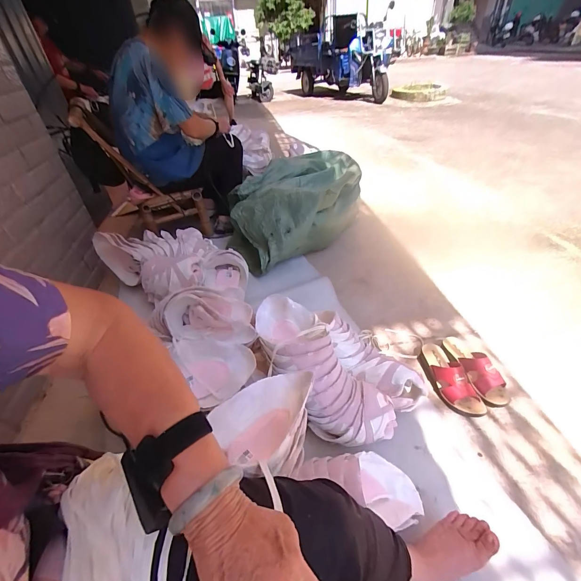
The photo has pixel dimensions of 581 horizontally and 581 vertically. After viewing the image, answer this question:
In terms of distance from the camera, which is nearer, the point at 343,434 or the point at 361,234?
the point at 343,434

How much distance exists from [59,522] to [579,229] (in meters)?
2.14

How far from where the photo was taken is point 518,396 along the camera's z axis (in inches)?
33.05

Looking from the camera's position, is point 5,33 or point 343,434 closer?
point 343,434

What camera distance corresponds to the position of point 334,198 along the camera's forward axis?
119.8 cm

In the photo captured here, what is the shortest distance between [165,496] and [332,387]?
47.1 cm

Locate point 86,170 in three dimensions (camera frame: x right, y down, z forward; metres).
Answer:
(-0.894, -0.525, 1.365)

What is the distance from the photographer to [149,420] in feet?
0.85

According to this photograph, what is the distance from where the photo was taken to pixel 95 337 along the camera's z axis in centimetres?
26.5

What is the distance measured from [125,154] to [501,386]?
1.54 meters

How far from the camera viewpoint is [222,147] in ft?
4.60

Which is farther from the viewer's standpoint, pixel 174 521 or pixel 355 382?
pixel 355 382

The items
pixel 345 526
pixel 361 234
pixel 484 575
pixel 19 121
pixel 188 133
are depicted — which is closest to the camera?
pixel 345 526

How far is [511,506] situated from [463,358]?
1.177 feet

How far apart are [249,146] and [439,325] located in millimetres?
1264

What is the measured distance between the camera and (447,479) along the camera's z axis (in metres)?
0.69

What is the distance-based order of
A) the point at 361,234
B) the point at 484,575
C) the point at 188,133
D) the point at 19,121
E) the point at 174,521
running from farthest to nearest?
the point at 361,234, the point at 188,133, the point at 19,121, the point at 484,575, the point at 174,521

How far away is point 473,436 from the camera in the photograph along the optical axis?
2.494ft

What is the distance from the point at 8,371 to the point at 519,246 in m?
1.78

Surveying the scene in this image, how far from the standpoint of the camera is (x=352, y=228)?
4.589ft

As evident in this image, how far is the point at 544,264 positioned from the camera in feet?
4.40

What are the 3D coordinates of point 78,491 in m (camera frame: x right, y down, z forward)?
(-0.204, 0.194, 0.300)

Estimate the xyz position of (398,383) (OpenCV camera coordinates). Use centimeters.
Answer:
(25.0, 21.5, 72.5)
